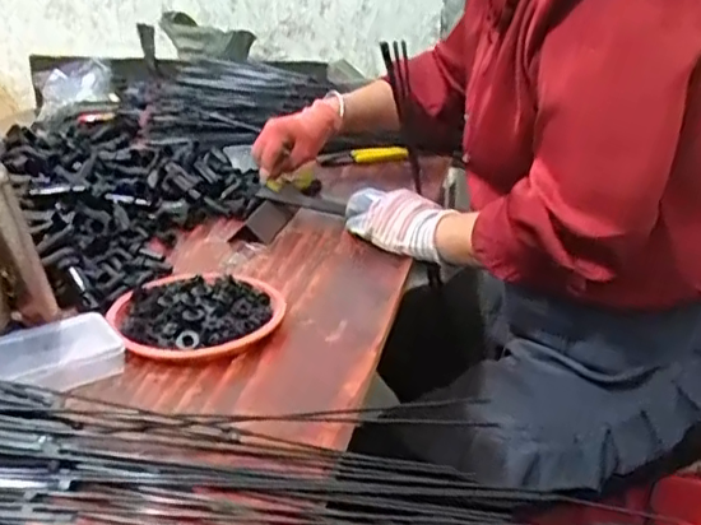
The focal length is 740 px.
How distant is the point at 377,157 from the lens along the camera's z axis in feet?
3.793

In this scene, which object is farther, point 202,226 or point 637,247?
point 202,226

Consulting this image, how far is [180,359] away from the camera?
61.9 centimetres

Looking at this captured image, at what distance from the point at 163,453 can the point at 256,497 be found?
76mm

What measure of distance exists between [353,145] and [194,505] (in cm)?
78.6

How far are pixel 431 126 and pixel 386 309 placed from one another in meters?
0.431

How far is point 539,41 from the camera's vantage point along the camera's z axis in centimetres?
66.5

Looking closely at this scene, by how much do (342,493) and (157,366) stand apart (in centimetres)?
22.0

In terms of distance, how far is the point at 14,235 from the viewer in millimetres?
621

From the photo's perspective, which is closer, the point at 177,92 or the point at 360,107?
the point at 360,107

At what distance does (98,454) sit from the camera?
1.634ft

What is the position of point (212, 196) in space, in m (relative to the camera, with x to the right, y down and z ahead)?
(-0.183, -0.087, 0.984)

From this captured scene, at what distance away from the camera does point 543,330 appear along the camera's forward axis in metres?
0.864

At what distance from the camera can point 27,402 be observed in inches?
21.01

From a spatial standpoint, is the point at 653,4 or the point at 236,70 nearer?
the point at 653,4

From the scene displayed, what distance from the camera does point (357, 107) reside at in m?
1.065

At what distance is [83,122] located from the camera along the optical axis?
1.343 m

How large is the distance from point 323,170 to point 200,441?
72.0cm

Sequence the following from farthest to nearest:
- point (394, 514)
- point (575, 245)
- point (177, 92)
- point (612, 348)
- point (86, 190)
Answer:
point (177, 92), point (86, 190), point (612, 348), point (575, 245), point (394, 514)

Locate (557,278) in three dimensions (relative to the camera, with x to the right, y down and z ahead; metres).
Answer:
(0.195, 0.015, 0.701)

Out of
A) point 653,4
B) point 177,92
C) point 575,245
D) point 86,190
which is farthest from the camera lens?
point 177,92

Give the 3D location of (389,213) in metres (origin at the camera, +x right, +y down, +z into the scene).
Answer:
(0.044, -0.056, 0.847)

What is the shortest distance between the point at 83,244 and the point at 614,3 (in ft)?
1.897
